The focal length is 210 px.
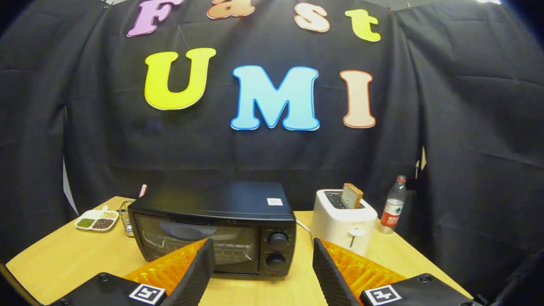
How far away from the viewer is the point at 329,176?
882mm

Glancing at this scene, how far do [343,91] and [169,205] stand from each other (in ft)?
2.76

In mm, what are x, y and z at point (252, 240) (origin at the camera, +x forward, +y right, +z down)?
(312, -32, 163)

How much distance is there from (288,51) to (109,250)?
3.406 ft

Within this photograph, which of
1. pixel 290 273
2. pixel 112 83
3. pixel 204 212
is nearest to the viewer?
pixel 204 212

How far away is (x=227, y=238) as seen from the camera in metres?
0.31

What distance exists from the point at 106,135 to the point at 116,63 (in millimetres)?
421

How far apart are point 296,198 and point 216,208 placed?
0.59 m

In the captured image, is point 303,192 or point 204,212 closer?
point 204,212

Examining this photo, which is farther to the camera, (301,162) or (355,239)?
(301,162)

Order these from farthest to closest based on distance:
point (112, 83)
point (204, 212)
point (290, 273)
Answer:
point (112, 83) > point (290, 273) > point (204, 212)

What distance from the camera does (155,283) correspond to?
0.234 feet

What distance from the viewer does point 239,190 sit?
1.419 feet

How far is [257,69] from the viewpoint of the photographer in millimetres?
807

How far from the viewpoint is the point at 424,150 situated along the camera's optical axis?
2.357 ft

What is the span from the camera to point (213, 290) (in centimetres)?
30.1

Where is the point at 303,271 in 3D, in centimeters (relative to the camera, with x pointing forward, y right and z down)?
(37.9, 6.9, 29.1)

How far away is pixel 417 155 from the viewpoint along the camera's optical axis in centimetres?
77.3

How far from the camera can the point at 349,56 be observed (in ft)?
2.76

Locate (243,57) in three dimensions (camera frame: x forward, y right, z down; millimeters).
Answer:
(801, -119, -471)

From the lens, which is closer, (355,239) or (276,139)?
(355,239)

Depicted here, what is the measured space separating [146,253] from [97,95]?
0.93 m

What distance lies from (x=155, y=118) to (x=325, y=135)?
2.370 feet
